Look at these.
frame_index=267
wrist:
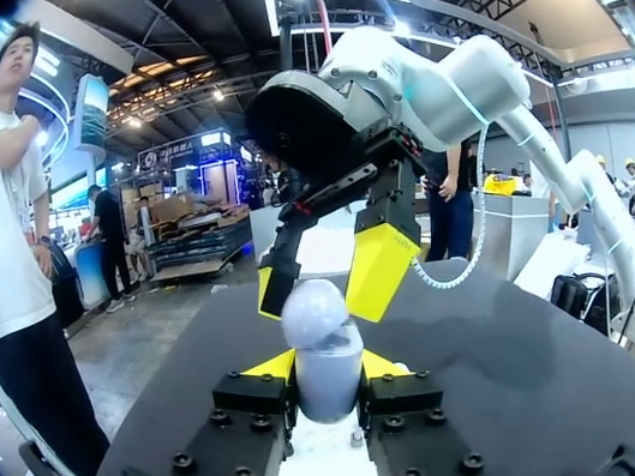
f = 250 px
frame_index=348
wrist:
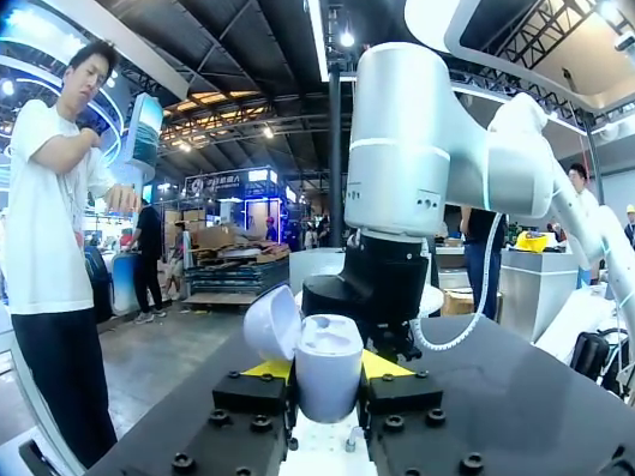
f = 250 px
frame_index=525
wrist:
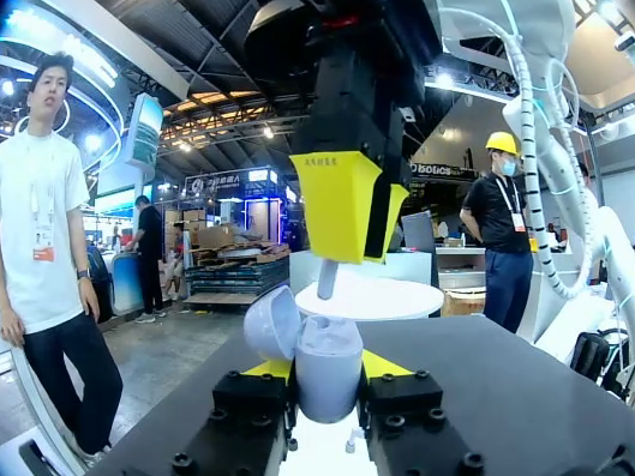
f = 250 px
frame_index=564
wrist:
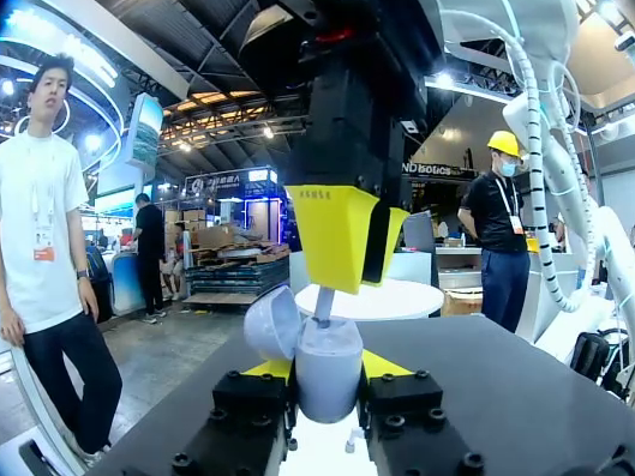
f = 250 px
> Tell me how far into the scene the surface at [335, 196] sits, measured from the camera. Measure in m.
0.073 m
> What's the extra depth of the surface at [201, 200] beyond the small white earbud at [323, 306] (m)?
5.150 m
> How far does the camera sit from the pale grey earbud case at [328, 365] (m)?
0.081 m
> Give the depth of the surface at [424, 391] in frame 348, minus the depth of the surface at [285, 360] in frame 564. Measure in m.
-0.026 m
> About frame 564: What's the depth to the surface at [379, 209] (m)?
0.112 m
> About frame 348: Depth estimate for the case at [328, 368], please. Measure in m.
0.080 m
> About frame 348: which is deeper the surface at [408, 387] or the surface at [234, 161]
the surface at [234, 161]
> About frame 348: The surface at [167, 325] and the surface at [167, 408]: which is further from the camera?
the surface at [167, 325]
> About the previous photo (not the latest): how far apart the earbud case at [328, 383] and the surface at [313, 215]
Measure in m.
0.062 m
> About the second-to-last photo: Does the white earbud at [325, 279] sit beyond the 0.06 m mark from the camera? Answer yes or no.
yes
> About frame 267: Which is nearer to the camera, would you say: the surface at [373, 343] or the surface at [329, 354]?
the surface at [329, 354]
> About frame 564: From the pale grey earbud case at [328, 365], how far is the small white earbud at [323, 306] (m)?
0.025 m
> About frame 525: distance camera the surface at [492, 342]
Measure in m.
0.411 m
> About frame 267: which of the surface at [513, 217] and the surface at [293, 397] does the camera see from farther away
the surface at [513, 217]
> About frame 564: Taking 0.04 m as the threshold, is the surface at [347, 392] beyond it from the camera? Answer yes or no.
yes
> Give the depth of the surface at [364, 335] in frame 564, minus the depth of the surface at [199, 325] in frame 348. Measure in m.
-1.767 m
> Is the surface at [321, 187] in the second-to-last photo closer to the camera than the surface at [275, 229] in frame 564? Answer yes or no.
yes
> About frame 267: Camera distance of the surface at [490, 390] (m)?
0.182 m
